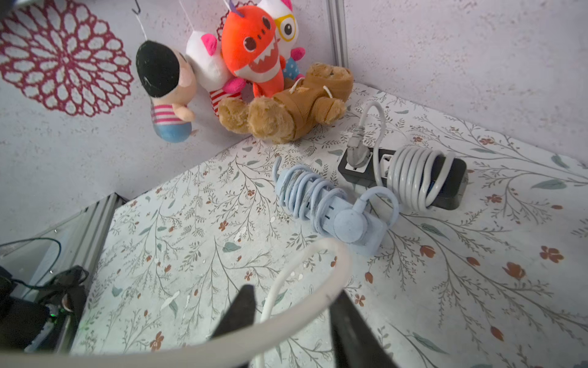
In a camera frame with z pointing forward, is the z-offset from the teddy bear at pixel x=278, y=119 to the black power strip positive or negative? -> negative
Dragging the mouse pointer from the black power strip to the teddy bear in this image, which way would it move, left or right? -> left
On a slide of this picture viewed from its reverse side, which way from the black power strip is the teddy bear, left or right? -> right
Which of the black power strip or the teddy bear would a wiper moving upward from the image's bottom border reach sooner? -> the black power strip
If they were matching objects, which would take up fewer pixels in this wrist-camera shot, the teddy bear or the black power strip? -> the teddy bear
